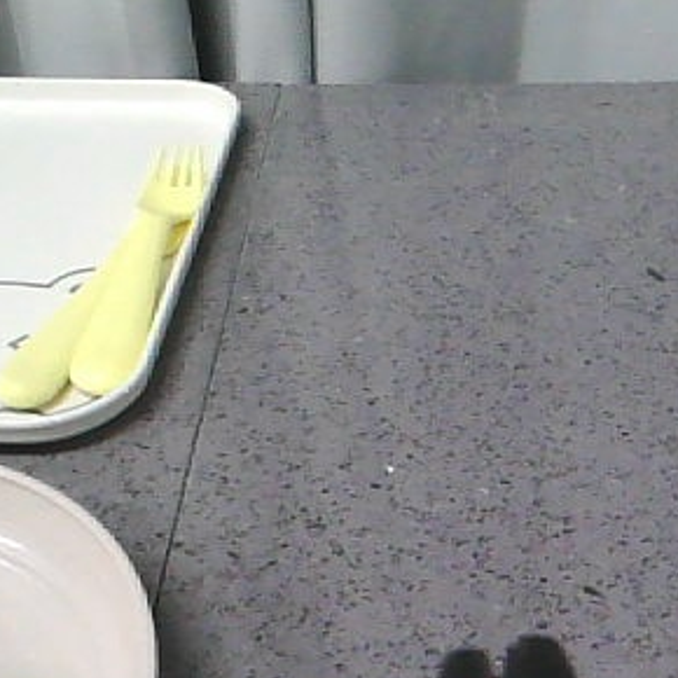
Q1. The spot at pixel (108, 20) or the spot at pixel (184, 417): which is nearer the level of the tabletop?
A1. the spot at pixel (184, 417)

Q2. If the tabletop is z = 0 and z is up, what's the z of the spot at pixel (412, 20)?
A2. 0.028 m

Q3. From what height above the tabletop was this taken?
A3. 0.251 m

